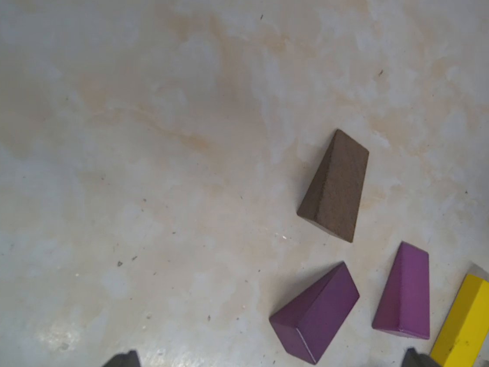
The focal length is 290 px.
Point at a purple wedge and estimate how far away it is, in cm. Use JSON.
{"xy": [316, 313], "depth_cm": 18.1}
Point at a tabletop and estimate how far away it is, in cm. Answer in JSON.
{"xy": [61, 102], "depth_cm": 14.3}
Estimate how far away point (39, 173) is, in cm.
14.3
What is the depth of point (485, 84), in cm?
22.7
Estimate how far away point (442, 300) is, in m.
0.23
